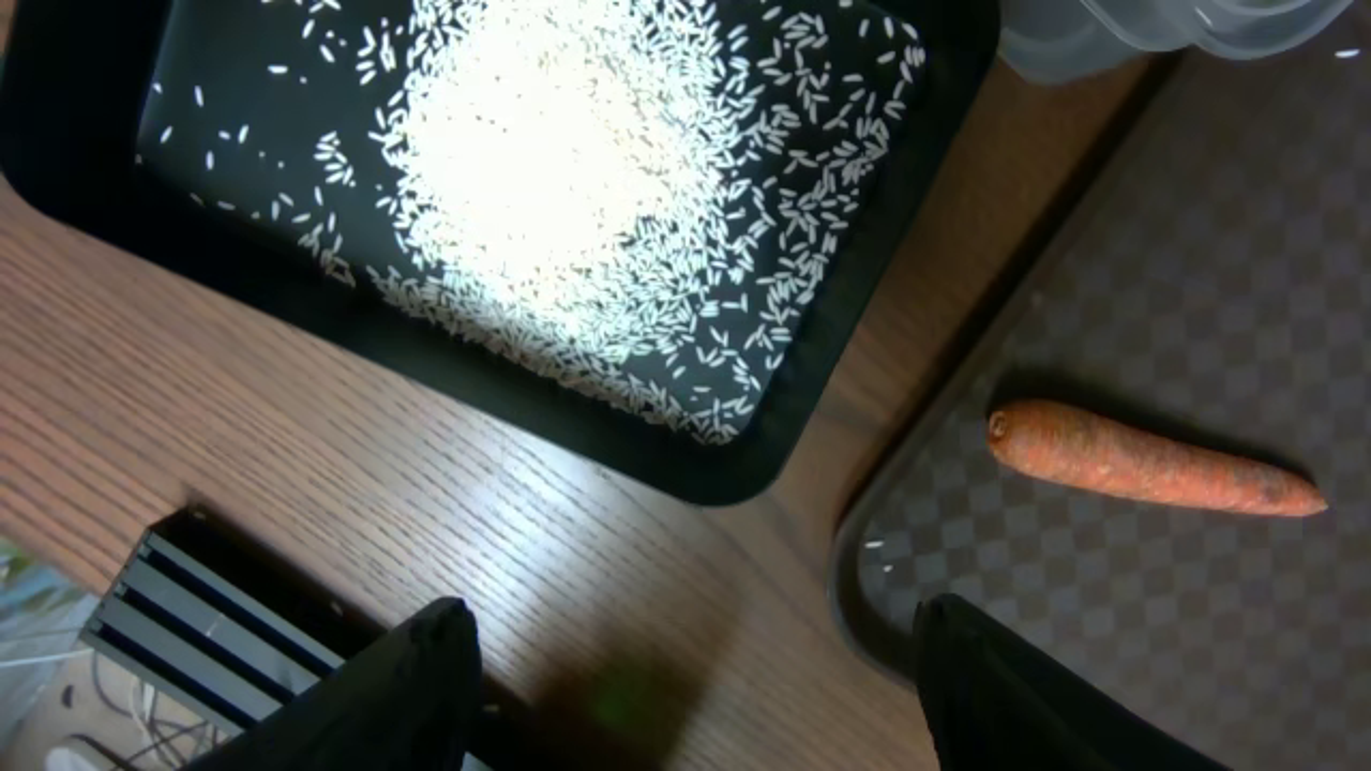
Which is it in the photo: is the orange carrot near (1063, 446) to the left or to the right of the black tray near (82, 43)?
Right
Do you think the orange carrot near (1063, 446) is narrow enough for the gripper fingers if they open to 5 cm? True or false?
True
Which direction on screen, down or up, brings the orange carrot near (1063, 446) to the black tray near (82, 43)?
Up
